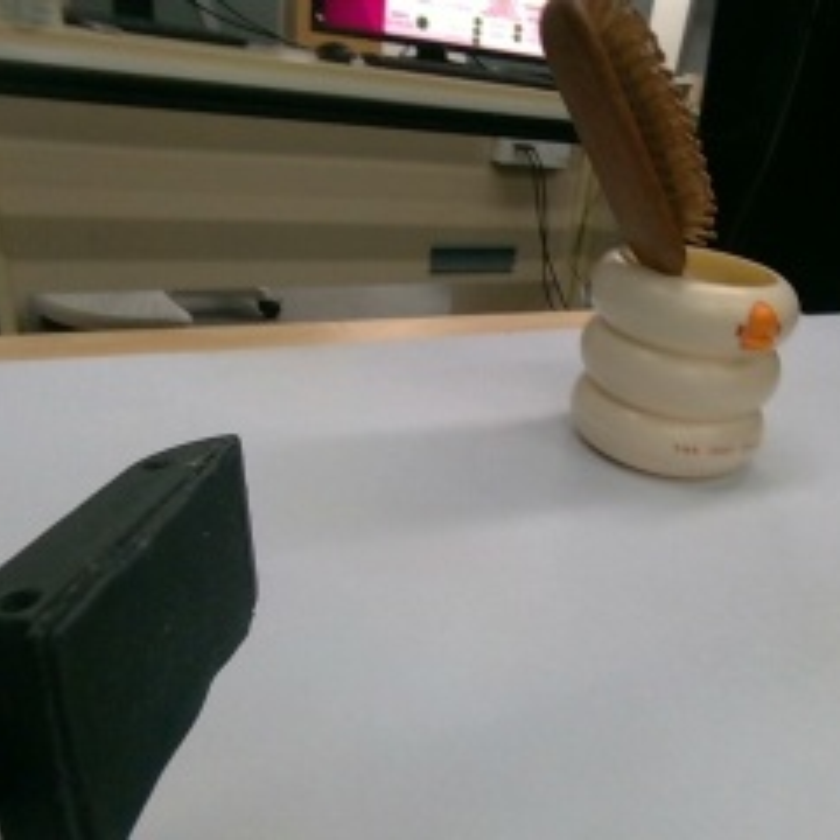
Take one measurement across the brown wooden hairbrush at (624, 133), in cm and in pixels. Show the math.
Physical size ≈ 4.7 cm
Edge pixels: (585, 150), (687, 106)
Apparent size = √((687 − 585)² + (150 − 106)²) = 111 px
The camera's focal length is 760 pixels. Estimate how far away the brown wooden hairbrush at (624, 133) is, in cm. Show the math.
Depth = focal length × physical size ÷ apparent size = 760 × 4.7 ÷ 111 = 32.2 cm
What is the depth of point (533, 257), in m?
1.77
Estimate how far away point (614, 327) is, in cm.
36.8
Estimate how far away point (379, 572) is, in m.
0.28
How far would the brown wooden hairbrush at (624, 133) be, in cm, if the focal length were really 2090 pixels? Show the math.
Depth = focal length × physical size ÷ apparent size = 2090 × 4.7 ÷ 111 = 88.5 cm
